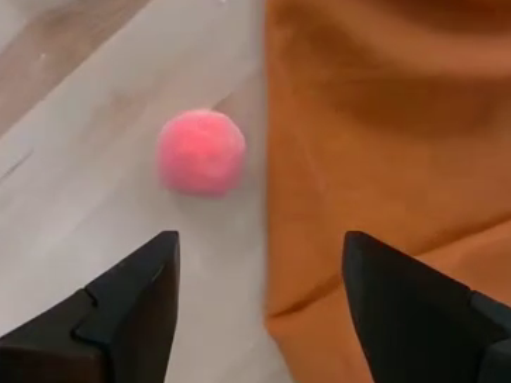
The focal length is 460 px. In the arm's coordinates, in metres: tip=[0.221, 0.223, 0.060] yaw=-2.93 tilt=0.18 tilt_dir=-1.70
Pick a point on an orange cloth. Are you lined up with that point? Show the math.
Orange cloth: pixel (451, 103)
Going straight down, the gripper lands at: (243, 191)
Gap right in the image ≈ 0.071 m
Gap up in the image ≈ 0.035 m
Image right, in the arm's axes = (cos(yaw), sin(yaw)) = (cos(-2.93), sin(-2.93)) = (-0.978, -0.210)
Image up, in the arm's axes = (-sin(yaw), cos(yaw)) = (0.210, -0.978)
Move = gap right · image right + gap up · image up = 0.071 · (-0.978, -0.210) + 0.035 · (0.210, -0.978) = (-0.062, -0.049) m
Goal = tip + move = (0.221, 0.223) + (-0.062, -0.049) = (0.159, 0.174) m
Distance to move = √((-0.062)² + (-0.049)²) = 0.079 m
Lined up (within 0.02 m)? 0.079 ≥ 0.02, so no
